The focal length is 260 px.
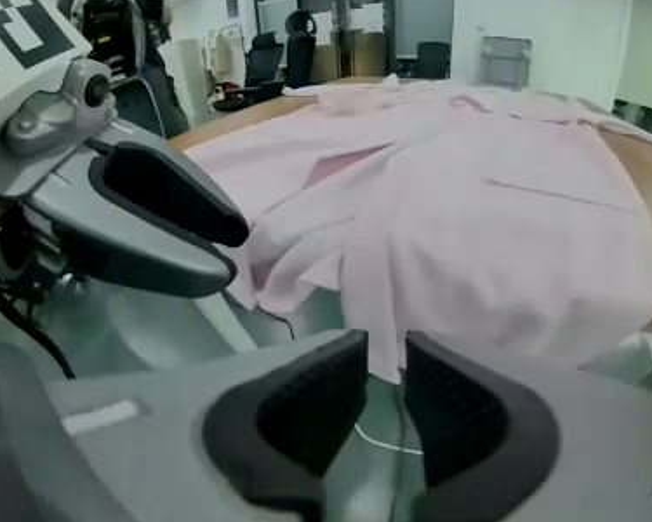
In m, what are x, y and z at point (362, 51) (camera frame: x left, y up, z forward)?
(-0.443, 3.279, 3.282)

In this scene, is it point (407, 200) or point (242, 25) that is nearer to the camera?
point (407, 200)

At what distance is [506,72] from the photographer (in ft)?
7.318

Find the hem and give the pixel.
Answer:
[379, 324]

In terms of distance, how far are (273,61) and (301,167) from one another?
2847 millimetres

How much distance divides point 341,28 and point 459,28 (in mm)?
1920

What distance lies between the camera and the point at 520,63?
206.7cm

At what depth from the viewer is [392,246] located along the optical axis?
0.565 feet

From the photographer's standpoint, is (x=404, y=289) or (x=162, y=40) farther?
(x=162, y=40)

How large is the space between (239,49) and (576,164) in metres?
5.537

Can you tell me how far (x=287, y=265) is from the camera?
20.2cm

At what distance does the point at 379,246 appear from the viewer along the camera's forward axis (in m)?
0.174

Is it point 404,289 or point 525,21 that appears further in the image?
point 525,21

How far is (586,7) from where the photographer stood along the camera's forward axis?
1.172 m

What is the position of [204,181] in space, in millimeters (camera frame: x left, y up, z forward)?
(80, 48, 162)

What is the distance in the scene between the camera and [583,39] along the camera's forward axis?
1.462 meters

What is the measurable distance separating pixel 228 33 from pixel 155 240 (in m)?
5.668

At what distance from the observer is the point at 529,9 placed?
5.255 feet
